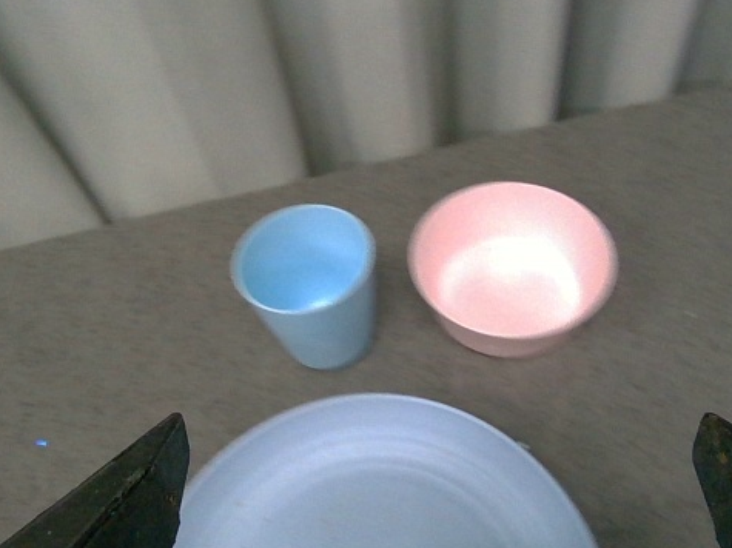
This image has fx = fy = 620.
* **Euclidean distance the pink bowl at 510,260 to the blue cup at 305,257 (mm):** 138
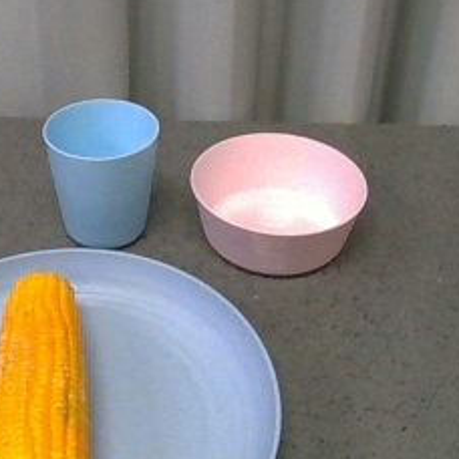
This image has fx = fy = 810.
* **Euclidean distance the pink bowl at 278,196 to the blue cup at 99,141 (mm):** 139
